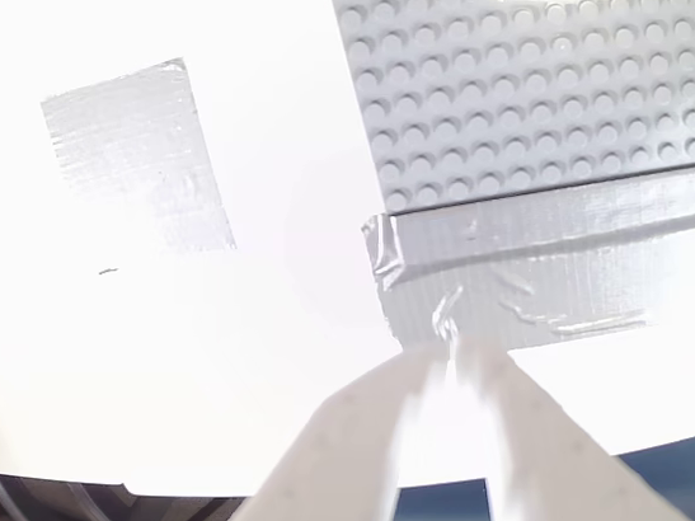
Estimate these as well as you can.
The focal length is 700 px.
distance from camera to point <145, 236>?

around 208 millimeters

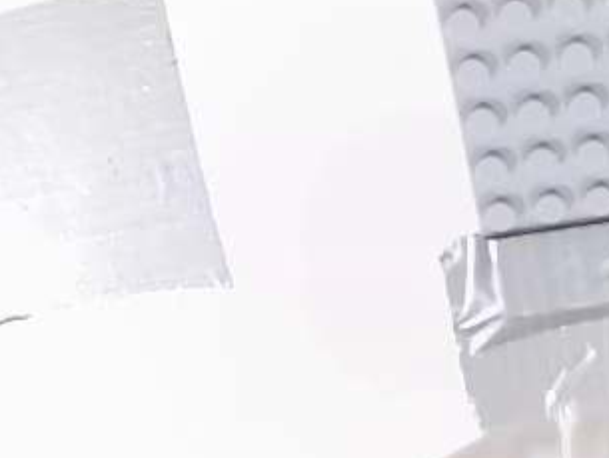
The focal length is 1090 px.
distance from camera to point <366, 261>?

around 192 millimeters

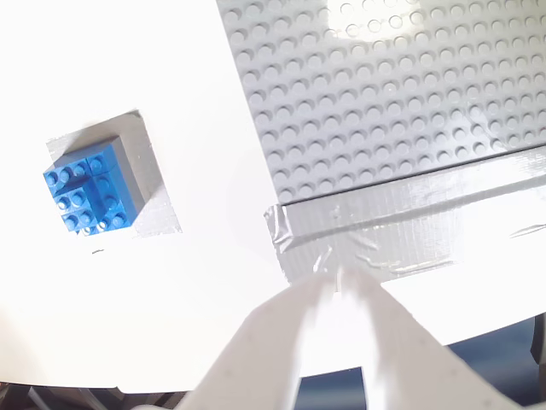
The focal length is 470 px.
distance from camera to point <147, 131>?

around 193 millimeters

